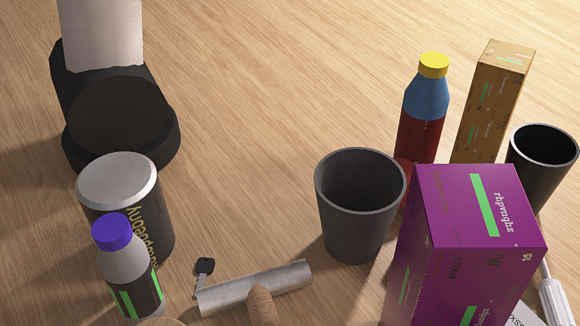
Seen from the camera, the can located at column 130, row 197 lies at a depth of 46 centimeters.
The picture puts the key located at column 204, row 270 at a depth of 53 centimeters.
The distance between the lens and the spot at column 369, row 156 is 52 centimeters.
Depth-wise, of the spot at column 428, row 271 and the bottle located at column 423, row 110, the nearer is the spot at column 428, row 271.
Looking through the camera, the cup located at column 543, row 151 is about 56 centimeters away.
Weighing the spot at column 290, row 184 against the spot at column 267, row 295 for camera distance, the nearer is the spot at column 267, row 295.
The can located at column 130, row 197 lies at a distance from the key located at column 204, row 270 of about 12 centimeters.
